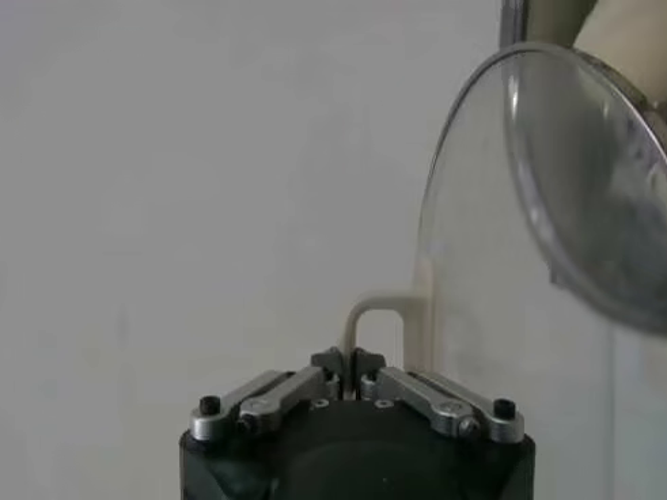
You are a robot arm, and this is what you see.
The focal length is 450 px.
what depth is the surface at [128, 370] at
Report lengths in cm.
Approx. 54 cm
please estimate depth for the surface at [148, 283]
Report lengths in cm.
Approx. 54 cm
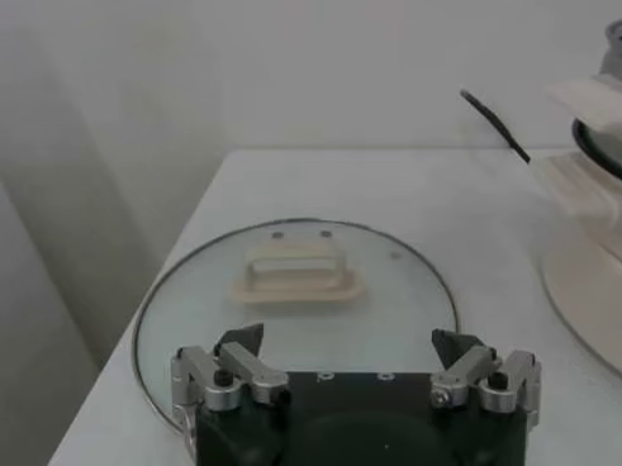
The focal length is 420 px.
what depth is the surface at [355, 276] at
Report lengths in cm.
Approx. 37 cm
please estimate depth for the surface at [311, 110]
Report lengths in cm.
Approx. 63 cm
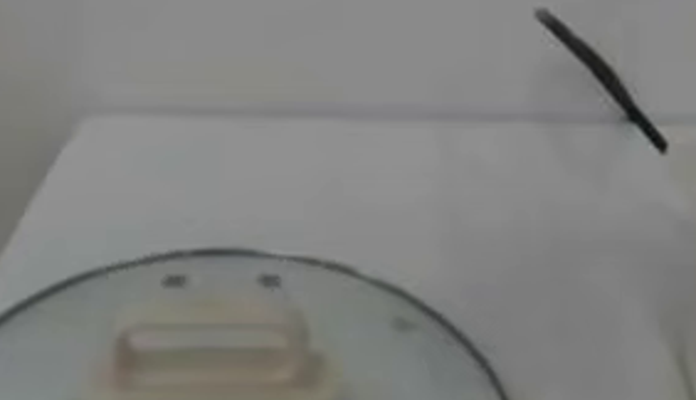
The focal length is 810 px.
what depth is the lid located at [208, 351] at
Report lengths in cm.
Approx. 35 cm
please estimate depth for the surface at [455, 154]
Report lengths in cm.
Approx. 63 cm
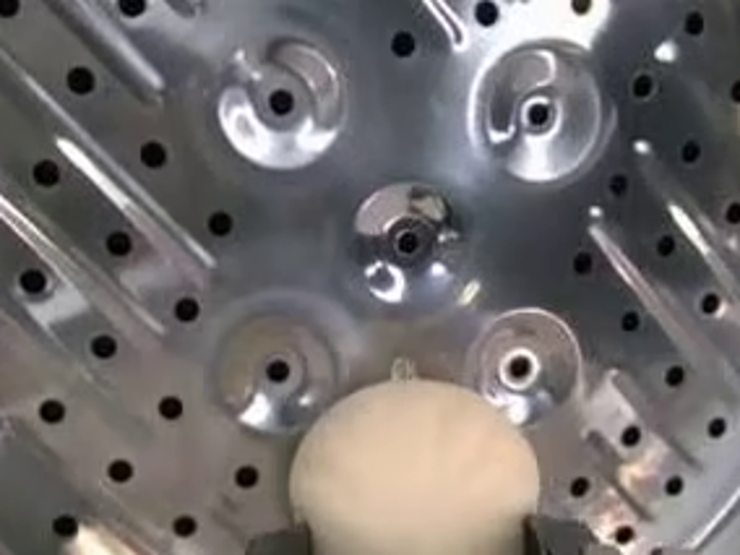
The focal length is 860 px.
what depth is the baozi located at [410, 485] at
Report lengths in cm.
Approx. 22 cm
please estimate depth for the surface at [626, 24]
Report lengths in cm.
Approx. 25 cm
